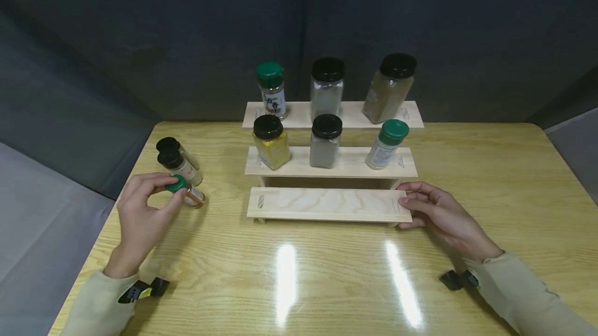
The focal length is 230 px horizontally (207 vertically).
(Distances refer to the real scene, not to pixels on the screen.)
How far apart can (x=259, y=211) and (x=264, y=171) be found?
87 mm

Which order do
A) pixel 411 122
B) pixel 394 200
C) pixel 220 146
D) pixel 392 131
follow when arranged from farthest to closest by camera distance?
pixel 220 146, pixel 394 200, pixel 411 122, pixel 392 131

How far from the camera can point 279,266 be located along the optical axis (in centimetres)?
41.7

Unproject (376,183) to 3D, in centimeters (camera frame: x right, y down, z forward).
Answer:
(18.1, 3.8, 48.6)

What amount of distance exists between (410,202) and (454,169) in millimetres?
197

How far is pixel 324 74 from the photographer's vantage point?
0.302m

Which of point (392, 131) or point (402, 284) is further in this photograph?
point (402, 284)

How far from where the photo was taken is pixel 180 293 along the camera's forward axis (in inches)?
16.05

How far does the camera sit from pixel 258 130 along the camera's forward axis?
0.326m

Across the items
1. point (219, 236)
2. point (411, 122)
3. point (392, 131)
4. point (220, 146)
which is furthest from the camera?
point (220, 146)

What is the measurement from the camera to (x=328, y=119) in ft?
1.043

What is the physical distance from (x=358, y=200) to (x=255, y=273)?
0.786 ft

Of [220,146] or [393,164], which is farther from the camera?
[220,146]

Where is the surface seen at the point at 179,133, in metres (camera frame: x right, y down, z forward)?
(-0.301, -0.100, 0.618)

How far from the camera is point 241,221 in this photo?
46.9cm

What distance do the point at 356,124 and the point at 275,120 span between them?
0.137 m

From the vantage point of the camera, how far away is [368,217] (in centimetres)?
40.7

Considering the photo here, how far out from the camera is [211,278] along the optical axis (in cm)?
41.7

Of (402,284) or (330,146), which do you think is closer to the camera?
(330,146)

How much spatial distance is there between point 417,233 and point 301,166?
0.854 feet

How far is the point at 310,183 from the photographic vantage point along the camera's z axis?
0.508m

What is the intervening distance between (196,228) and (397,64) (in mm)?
473

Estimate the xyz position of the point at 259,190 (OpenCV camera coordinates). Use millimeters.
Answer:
(-61, 51, 444)
